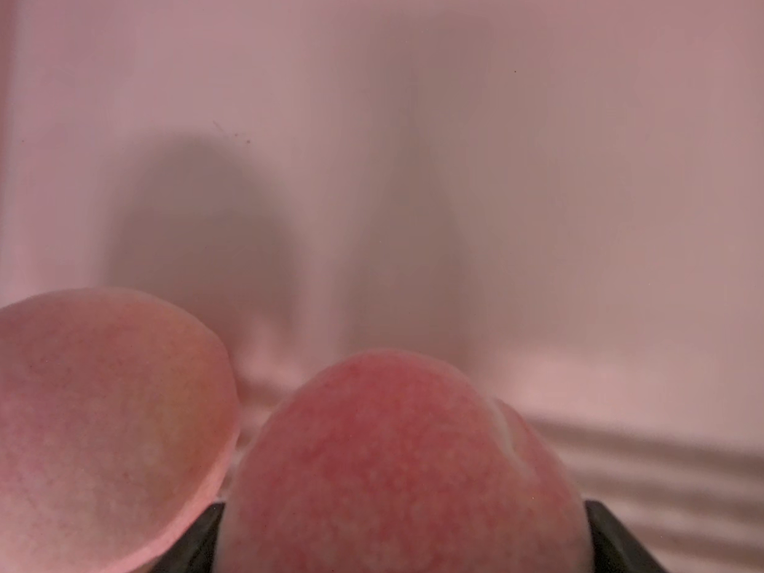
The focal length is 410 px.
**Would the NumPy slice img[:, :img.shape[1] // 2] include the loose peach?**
yes

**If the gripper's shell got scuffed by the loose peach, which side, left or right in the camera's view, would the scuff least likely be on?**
right

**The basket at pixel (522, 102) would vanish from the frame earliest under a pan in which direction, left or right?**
left

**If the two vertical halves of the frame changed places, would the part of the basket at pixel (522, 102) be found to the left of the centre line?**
yes

